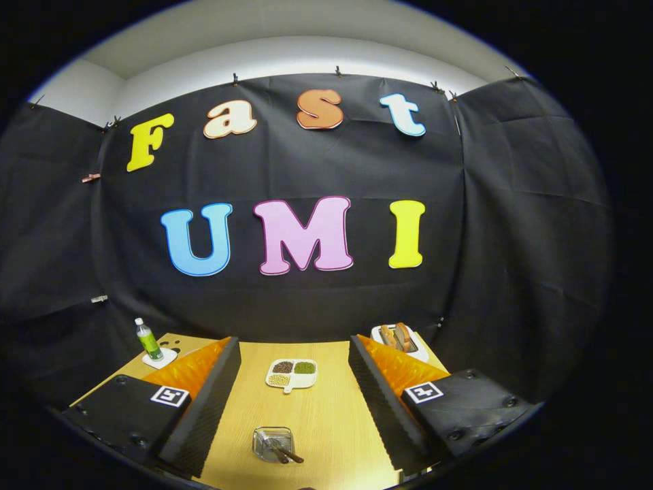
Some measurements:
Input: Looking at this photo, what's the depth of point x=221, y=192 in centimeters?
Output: 79.4 cm
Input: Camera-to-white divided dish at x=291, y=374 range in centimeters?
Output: 57.9 cm
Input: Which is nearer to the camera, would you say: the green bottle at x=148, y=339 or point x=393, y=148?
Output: the green bottle at x=148, y=339
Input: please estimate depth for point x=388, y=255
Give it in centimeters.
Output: 88.1 cm
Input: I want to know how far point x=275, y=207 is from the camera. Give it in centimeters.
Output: 82.0 cm
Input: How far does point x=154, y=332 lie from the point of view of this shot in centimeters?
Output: 79.7 cm
